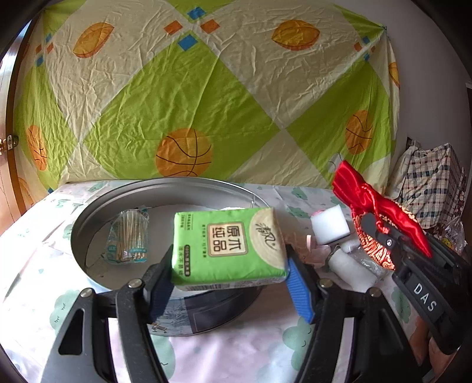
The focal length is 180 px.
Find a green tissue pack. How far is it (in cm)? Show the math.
Pixel: (221, 249)
Opposite edges: (172, 252), (284, 246)
Size in the image = sqrt((284 - 172)^2 + (252 - 246)^2) = 112 px
True size: about 6.5 cm
Distance = focal length * true size / size in the image = 180 * 6.5 / 112 = 10.4 cm
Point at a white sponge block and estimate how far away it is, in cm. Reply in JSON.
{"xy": [330, 226], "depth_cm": 25.4}
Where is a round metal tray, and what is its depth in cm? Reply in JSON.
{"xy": [200, 311], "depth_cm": 12.0}
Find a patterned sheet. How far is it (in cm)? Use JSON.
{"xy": [261, 347], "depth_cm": 12.7}
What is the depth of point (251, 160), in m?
0.482
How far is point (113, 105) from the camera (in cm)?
33.6
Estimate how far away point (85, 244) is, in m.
0.182
